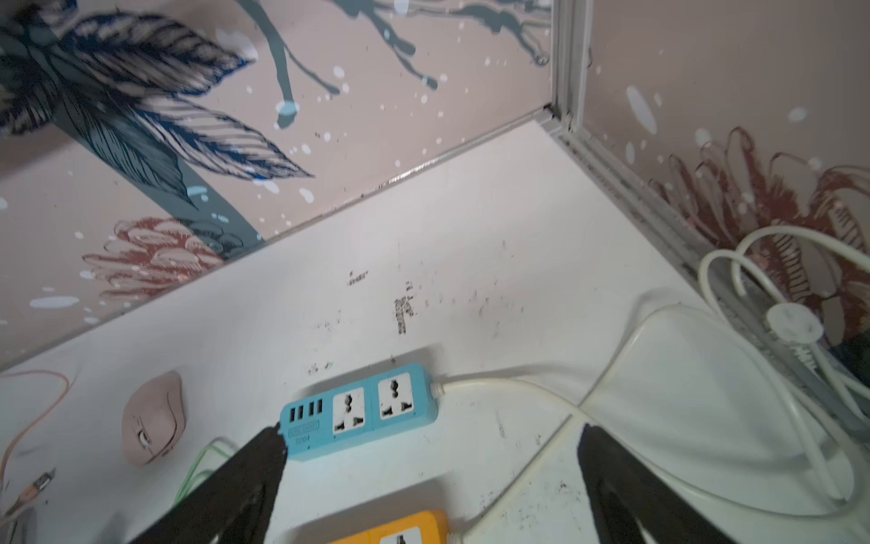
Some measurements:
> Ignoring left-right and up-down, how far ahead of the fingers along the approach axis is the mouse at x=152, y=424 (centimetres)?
18.1 centimeters.
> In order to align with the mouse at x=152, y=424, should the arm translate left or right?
Left.
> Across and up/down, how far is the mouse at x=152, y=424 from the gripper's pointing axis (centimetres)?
Left: 33.4 centimeters, down: 22.7 centimeters.
